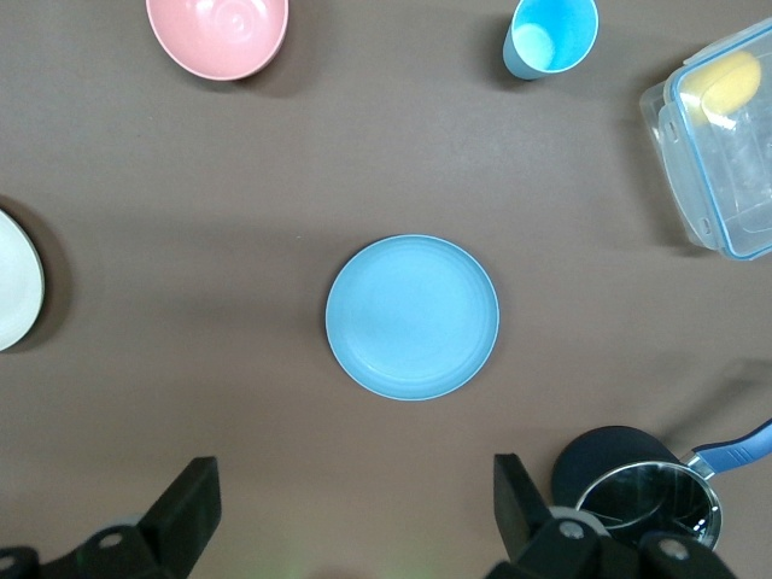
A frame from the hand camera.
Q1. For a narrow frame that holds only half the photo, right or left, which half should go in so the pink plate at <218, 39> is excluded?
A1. right

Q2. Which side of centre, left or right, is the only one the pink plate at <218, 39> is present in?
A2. left

